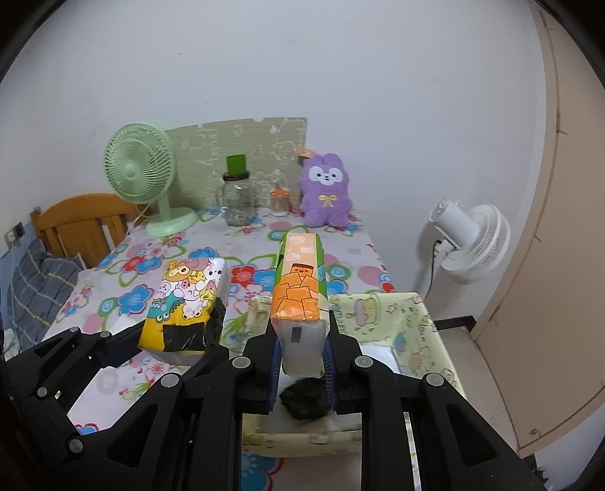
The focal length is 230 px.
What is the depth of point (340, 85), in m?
0.523
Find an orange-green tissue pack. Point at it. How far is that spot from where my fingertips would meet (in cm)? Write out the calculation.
Where the fingertips would meet: at (302, 323), depth ≈ 12.9 cm
Orange-green tissue pack: at (299, 307), depth ≈ 9.4 cm
Ahead = object depth - fingertip depth = 9.4 - 12.9 = -3.5 cm
Right of the fingertips ≈ -0.2 cm
Down from the fingertips ≈ -1.6 cm
Straight-line distance = √(ahead² + right² + down²) = √((-3.5)² + (-0.2)² + (-1.6)²) = 3.9 cm
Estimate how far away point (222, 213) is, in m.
0.687
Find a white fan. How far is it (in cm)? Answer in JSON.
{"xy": [477, 236], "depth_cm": 56.0}
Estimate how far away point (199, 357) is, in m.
0.120
